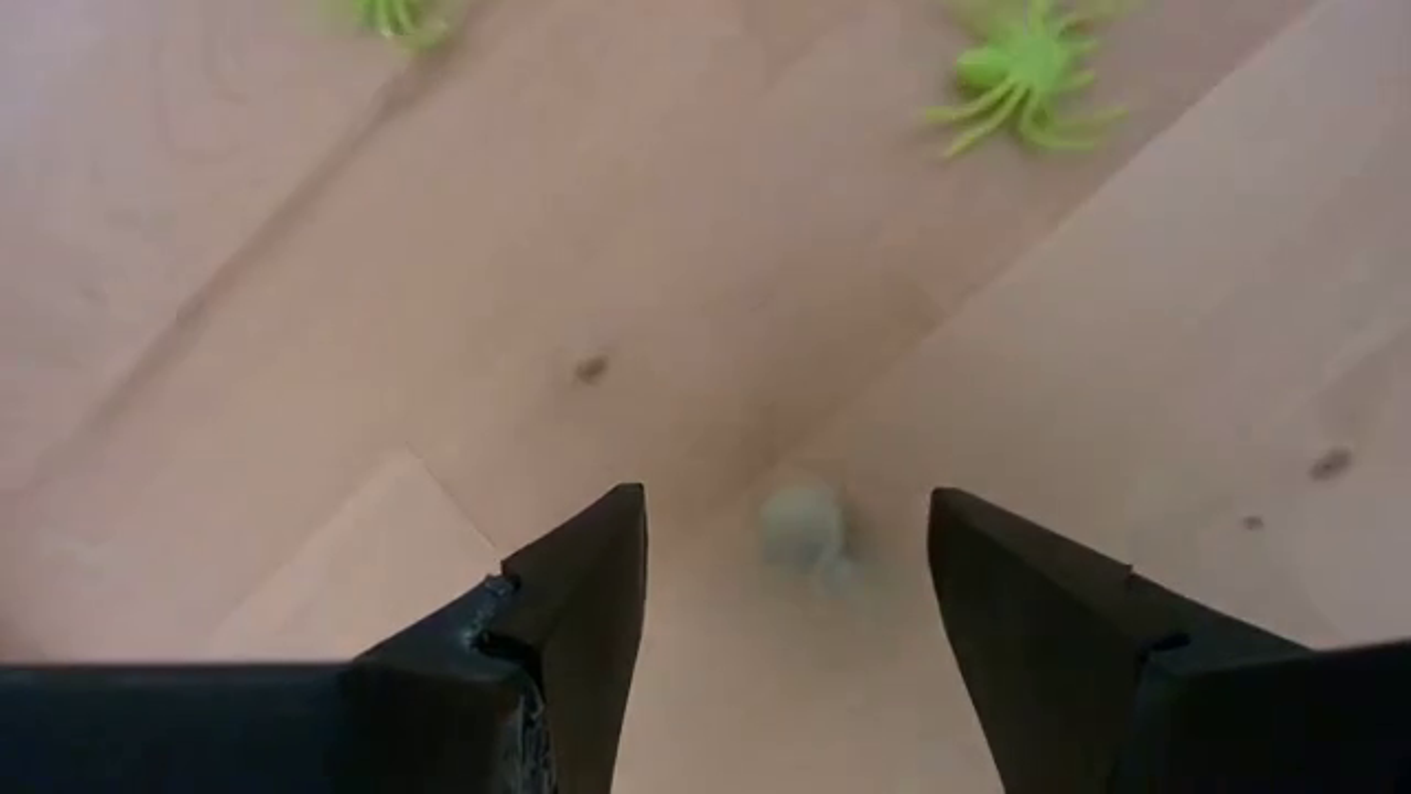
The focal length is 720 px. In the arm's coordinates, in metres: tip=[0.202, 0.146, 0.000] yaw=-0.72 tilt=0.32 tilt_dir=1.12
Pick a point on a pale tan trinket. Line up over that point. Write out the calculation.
Pale tan trinket: pixel (799, 526)
Spot straight below the gripper: (777, 513)
Offset right in the picture ≈ 0.004 m
Offset up in the picture ≈ -0.002 m
Picture right, in the arm's axes = (cos(yaw), sin(yaw)) = (cos(-0.72), sin(-0.72)) = (0.752, -0.659)
Picture up, in the arm's axes = (-sin(yaw), cos(yaw)) = (0.659, 0.752)
Move = offset right · picture right + offset up · picture up = 0.004 · (0.752, -0.659) + (-0.002) · (0.659, 0.752) = (0.002, -0.004) m
Goal = tip + move = (0.202, 0.146) + (0.002, -0.004) = (0.204, 0.142) m
Distance to move = √(0.002² + (-0.004)²) = 0.004 m
Already lined up (within 0.02 m)? 0.004 < 0.02, so yes
